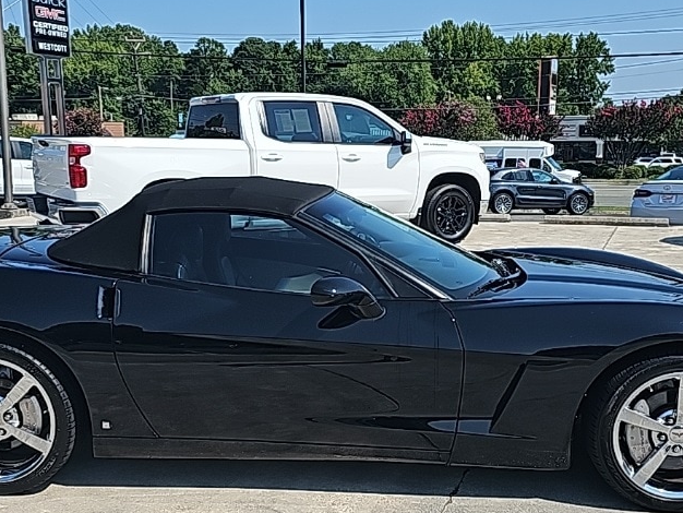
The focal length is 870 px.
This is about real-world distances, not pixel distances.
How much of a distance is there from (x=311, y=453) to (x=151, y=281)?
98 centimetres

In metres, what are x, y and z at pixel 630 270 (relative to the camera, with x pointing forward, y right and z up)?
(4.28, 1.42, -0.07)

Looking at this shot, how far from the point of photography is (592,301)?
139 inches

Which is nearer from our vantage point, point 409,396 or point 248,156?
point 409,396

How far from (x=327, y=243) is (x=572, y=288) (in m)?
1.07

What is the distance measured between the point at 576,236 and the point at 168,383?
9.64 meters

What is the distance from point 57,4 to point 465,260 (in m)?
21.0

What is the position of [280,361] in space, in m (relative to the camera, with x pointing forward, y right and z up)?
(3.46, -0.24, -0.42)

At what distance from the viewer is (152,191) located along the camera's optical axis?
3.90 metres

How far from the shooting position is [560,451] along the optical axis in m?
3.44

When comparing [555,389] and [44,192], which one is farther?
[44,192]

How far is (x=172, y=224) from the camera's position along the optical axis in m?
3.73

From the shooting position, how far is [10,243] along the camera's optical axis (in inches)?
164

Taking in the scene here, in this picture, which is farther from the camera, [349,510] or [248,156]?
[248,156]

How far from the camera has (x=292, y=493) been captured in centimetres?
362

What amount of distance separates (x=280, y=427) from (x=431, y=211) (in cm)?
791

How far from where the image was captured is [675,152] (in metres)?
67.6

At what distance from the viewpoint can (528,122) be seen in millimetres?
64512

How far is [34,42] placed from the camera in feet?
71.1

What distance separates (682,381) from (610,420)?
315 mm

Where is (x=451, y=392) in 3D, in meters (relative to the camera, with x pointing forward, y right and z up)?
(3.42, 0.44, -0.54)
